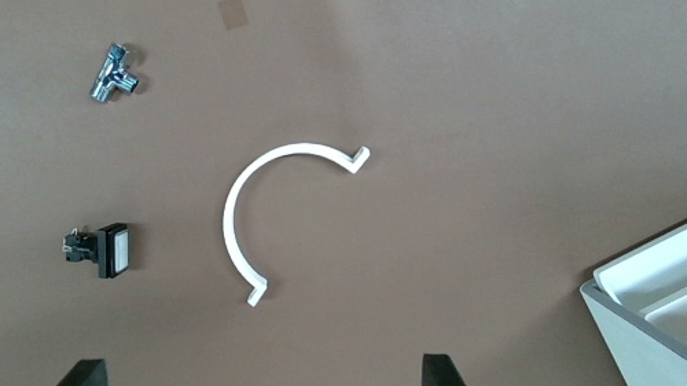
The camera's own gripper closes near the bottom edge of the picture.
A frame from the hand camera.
| the white curved strip along-axis offset from the gripper tips | 37.8 centimetres |
| end effector lateral offset to the white curved strip | 5.9 centimetres to the right |
| wrist frame vert delta from the gripper's centerline to the white curved strip | 3.2 centimetres up |
